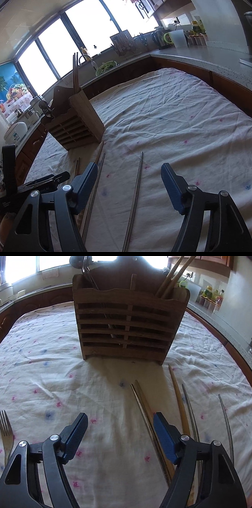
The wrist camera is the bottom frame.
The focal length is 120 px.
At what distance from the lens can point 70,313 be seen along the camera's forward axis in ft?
1.021

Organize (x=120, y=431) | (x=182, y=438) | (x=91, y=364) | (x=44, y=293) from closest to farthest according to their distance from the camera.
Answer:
(x=182, y=438) < (x=120, y=431) < (x=91, y=364) < (x=44, y=293)

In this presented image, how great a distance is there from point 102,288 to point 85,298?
0.057m

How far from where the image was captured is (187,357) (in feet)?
0.781

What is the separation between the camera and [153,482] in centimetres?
9.4

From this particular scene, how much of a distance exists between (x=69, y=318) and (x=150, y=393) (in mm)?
309

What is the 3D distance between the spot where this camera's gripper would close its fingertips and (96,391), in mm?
47

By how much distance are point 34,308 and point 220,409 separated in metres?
1.456

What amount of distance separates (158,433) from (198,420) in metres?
0.095

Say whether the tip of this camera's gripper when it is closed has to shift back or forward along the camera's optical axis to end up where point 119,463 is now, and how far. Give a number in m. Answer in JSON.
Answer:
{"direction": "back", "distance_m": 0.025}

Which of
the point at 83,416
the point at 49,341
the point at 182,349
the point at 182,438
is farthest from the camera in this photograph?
the point at 182,349

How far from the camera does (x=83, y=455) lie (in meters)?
0.105

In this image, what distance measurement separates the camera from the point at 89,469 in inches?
3.78

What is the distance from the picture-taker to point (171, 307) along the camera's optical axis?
0.413ft

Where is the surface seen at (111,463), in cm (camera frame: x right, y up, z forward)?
(-1.4, -8.5, 10.5)

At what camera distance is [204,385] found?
193mm

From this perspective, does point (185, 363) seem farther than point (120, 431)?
Yes

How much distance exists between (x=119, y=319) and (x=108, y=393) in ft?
0.328

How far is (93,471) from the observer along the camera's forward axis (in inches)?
3.74

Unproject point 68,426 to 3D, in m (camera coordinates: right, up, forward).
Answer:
(-0.047, -0.037, 0.086)

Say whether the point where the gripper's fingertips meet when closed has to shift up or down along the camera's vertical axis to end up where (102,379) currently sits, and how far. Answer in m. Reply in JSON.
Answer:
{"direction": "up", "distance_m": 0.040}

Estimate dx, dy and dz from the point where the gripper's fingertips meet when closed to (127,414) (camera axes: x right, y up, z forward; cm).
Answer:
(1.0, -0.4, 1.2)

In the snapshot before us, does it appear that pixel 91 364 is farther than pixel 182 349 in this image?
No

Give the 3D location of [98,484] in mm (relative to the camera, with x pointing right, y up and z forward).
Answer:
(-26, -106, 87)

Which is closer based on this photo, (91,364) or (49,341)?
(91,364)

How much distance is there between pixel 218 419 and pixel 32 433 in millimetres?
277

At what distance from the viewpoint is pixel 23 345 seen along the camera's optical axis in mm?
201
